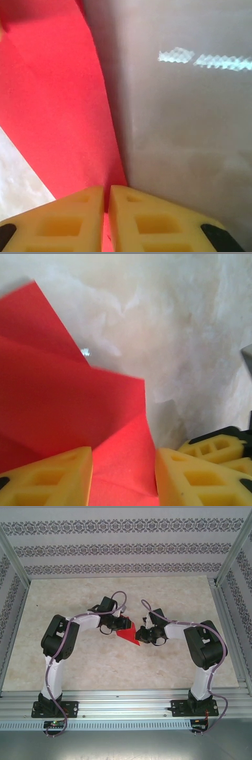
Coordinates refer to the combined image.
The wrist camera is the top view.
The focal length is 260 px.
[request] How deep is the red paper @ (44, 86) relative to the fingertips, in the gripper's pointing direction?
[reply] 2.6 centimeters
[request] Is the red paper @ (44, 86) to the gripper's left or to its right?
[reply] Left
